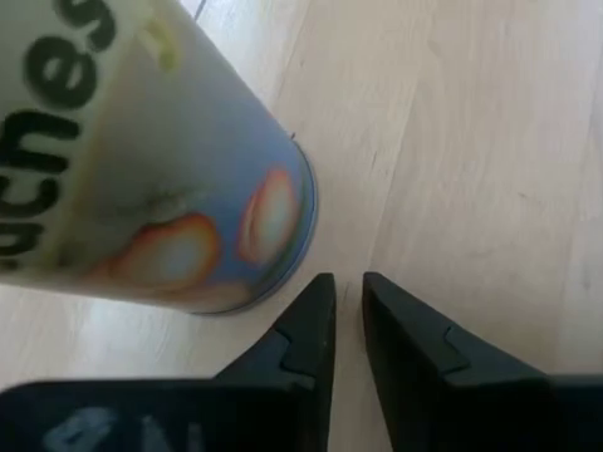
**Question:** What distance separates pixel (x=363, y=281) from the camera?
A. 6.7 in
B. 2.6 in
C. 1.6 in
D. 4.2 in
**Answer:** D

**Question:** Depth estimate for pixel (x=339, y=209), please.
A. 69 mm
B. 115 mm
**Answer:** B

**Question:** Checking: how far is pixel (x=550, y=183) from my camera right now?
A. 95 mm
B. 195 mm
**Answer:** A

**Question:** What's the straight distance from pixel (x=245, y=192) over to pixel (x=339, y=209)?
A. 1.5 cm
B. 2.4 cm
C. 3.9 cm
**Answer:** C

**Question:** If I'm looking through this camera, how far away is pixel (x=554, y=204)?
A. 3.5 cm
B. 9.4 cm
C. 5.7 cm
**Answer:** B

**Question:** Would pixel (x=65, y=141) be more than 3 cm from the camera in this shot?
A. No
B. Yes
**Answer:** B

